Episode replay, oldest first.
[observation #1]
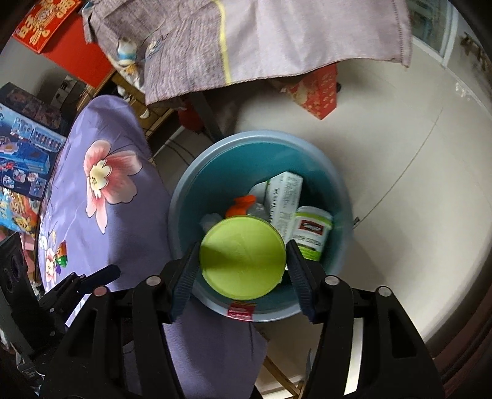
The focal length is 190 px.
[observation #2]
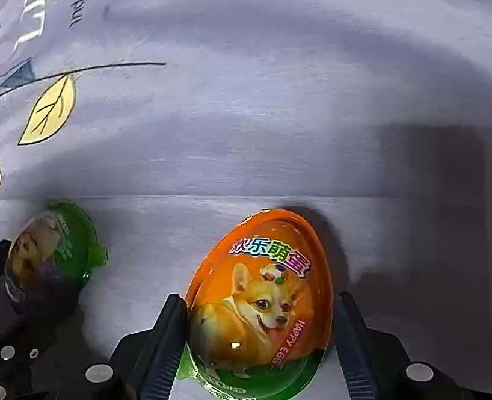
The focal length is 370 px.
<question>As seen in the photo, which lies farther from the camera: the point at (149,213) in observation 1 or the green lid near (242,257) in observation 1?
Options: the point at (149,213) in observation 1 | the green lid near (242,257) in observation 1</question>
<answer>the point at (149,213) in observation 1</answer>
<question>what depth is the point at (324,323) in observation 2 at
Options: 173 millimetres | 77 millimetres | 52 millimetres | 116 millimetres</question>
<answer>116 millimetres</answer>
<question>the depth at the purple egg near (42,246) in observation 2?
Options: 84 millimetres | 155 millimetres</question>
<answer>155 millimetres</answer>
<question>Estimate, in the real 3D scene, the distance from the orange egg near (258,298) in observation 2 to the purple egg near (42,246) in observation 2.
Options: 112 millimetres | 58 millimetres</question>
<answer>112 millimetres</answer>
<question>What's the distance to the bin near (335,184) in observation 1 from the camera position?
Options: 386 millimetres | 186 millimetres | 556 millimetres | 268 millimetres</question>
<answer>186 millimetres</answer>
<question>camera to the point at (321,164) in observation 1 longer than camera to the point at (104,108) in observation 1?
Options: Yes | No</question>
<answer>No</answer>
